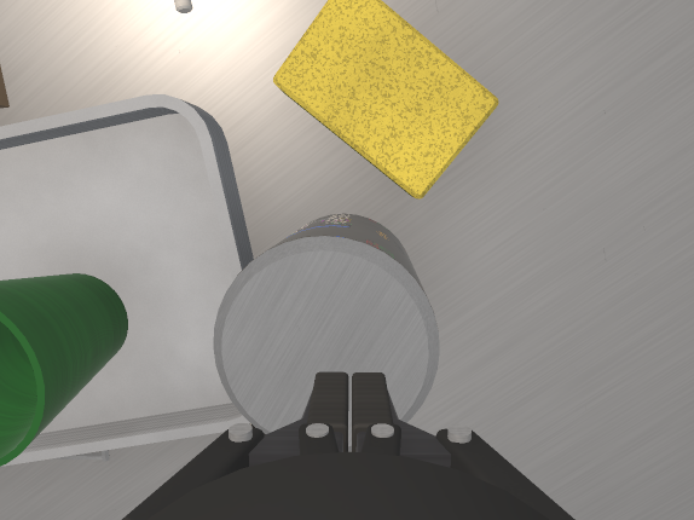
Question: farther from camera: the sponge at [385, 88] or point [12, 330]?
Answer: the sponge at [385, 88]

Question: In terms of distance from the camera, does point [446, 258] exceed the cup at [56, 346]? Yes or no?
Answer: yes

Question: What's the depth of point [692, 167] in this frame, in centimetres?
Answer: around 24.1 cm

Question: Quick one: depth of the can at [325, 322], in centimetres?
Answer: around 15.0 cm

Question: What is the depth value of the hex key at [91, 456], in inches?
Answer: around 11.1 in

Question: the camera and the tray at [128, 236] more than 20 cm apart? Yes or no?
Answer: yes

